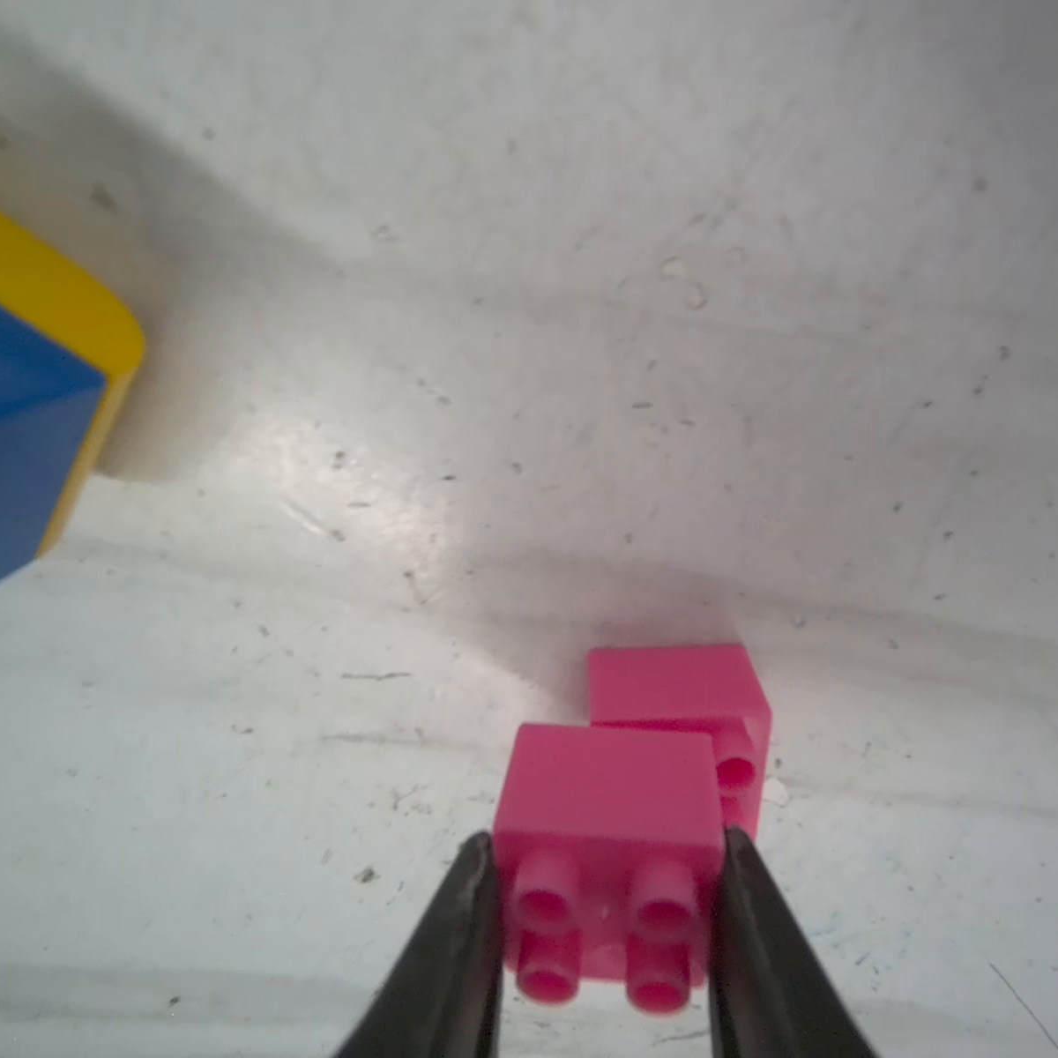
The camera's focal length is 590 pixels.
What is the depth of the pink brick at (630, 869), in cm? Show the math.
True span ≈ 2.9 cm
Edge pixels: (496, 862), (719, 875)
Apparent span = √((719 - 496)² + (875 - 862)²) = 223 px
Depth = focal length × true span / apparent span = 590 × 2.9 / 223 = 7.7 cm
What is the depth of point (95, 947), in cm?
14.0
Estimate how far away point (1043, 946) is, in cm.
16.3
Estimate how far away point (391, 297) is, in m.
0.089
